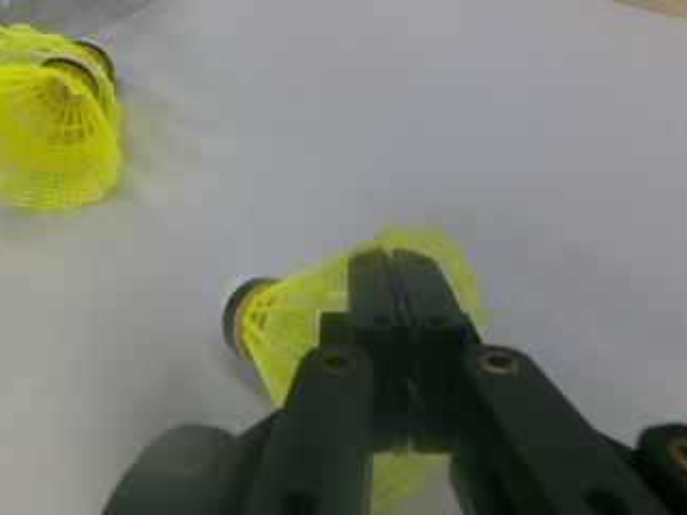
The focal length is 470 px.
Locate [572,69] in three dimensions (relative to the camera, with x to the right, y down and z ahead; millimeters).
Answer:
(127, -104, 256)

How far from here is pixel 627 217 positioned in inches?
7.49

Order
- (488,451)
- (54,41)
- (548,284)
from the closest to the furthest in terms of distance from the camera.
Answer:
(488,451)
(548,284)
(54,41)

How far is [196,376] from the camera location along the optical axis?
6.17 inches

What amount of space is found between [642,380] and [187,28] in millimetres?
314

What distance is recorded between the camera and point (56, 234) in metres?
0.198

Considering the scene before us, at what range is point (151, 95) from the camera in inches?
10.18

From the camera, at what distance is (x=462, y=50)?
272 mm

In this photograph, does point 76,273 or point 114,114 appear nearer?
point 76,273

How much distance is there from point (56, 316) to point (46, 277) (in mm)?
21

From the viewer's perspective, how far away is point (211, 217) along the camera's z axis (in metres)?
0.200

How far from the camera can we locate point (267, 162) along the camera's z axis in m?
0.220

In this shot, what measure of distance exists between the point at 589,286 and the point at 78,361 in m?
0.185

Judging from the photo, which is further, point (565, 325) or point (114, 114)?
point (114, 114)

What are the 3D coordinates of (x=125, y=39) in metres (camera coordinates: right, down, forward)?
(-0.139, -0.139, 0.297)

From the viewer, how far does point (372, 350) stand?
80 mm

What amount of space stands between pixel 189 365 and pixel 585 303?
0.463ft

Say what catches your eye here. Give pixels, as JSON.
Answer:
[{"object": "yellow shuttlecock", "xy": [323, 312]}]
